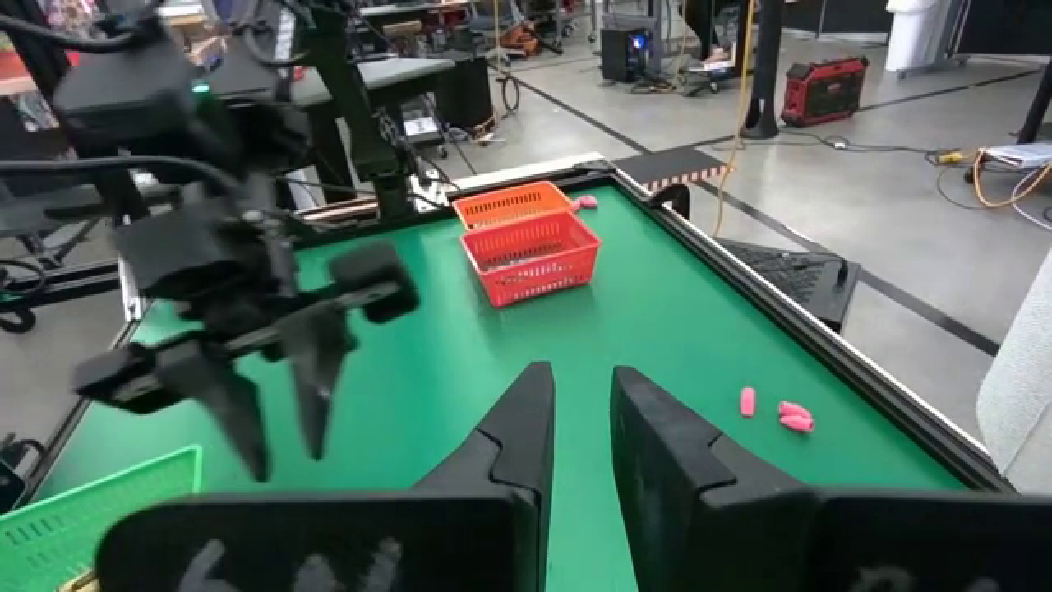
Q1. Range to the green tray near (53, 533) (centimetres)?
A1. 39.4 cm.

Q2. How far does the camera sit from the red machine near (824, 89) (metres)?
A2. 3.386 m.

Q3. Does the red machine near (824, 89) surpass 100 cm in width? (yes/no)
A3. No.

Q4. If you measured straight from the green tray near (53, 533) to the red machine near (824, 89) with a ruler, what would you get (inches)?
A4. 158.4 in.

